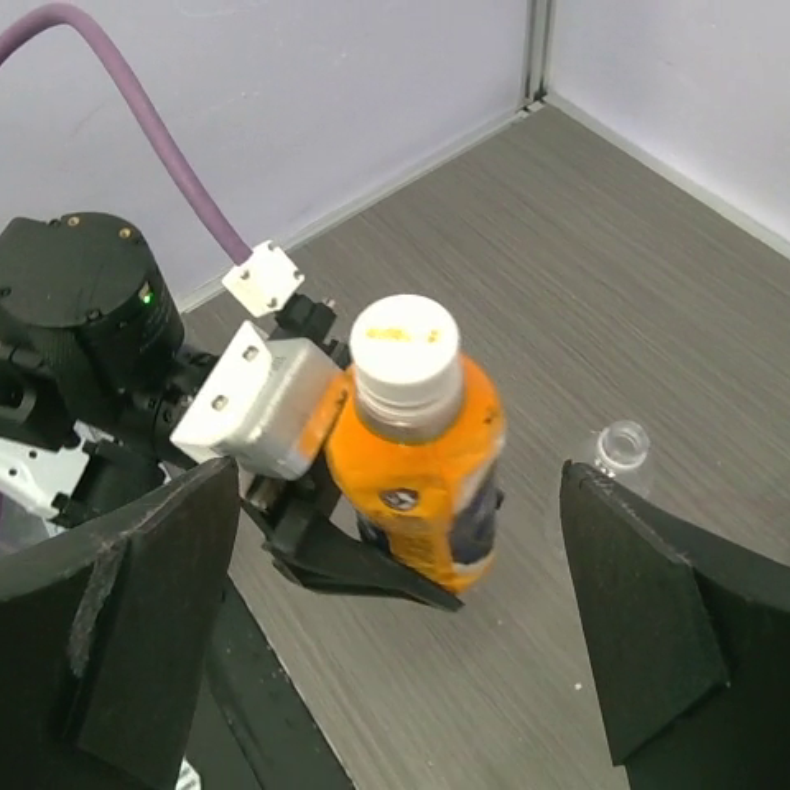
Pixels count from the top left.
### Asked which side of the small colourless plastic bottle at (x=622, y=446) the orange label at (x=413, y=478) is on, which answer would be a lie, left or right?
Right

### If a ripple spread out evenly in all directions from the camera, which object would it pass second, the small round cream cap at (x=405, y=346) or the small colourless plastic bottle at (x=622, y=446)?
The small colourless plastic bottle

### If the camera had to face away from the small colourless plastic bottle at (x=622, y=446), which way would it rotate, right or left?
Left

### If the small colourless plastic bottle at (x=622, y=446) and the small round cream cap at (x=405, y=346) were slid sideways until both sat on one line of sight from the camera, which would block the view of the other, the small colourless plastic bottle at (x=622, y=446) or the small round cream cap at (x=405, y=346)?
The small round cream cap

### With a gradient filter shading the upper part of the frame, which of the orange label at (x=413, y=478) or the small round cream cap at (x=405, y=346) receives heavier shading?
The small round cream cap

